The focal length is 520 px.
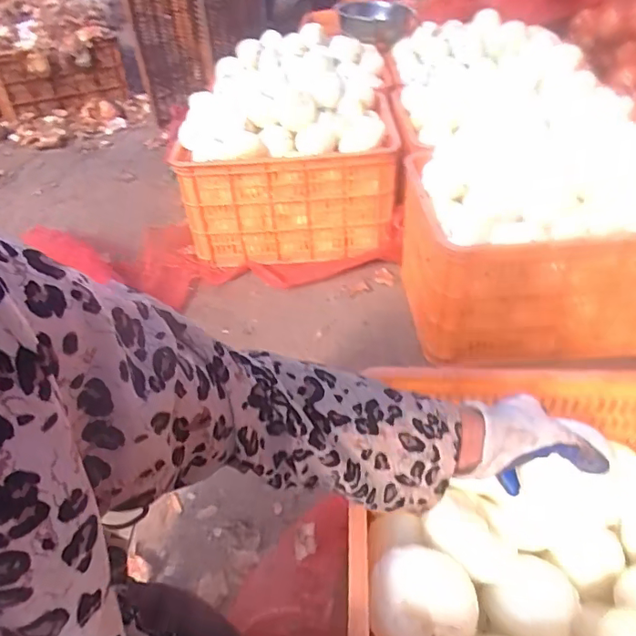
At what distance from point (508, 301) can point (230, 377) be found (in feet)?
2.44

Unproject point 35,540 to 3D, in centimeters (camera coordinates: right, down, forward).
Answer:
(-10.5, 8.3, 19.1)

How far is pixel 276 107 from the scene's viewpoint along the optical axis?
107.2 centimetres

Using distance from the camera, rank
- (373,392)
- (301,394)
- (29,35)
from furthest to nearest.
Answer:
(29,35) > (373,392) > (301,394)

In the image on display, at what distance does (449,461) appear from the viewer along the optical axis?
452 mm

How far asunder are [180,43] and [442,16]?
888mm

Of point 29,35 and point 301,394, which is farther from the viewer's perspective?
point 29,35

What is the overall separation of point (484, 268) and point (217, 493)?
586 mm

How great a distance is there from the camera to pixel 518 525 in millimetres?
627

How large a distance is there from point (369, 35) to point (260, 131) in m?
0.59

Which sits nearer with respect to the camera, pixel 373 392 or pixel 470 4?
pixel 373 392

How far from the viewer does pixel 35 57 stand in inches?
66.34

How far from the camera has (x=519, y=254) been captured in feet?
2.81

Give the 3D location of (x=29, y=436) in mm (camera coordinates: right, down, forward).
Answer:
(-106, 44, 187)

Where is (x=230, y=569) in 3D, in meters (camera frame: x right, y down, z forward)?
(-0.131, 0.377, 0.784)

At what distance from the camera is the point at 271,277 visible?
49.11 inches

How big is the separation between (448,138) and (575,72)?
15.26 inches

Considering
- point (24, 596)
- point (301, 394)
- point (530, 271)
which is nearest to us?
point (24, 596)

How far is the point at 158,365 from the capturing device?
0.27m

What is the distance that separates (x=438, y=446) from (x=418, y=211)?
2.009 feet

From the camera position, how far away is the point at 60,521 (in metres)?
0.20

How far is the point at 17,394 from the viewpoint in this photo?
0.18 meters

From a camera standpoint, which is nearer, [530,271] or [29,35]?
[530,271]
